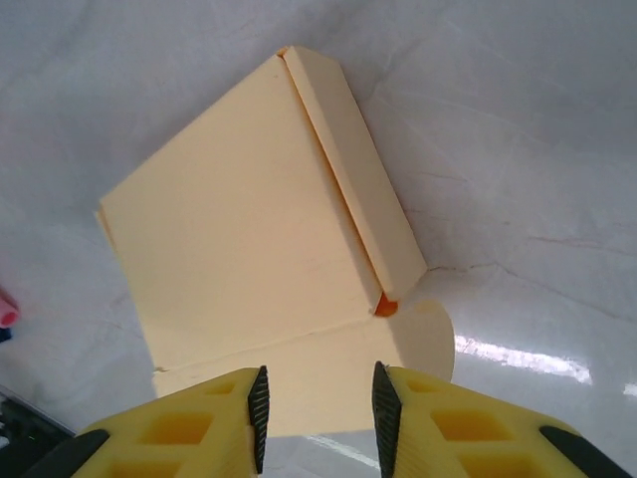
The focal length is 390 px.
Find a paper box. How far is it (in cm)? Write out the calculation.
Location: (260, 234)
Edges: (200, 116), (336, 430)
Span in the image = √((336 - 200)² + (430 - 116)²) = 342 px
Actual span ≈ 14.0 cm
Depth = focal length × actual span / span in the image = 390 × 14.0 / 342 = 16.0 cm
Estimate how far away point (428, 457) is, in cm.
5.5
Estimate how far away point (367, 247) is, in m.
0.140
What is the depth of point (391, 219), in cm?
16.0
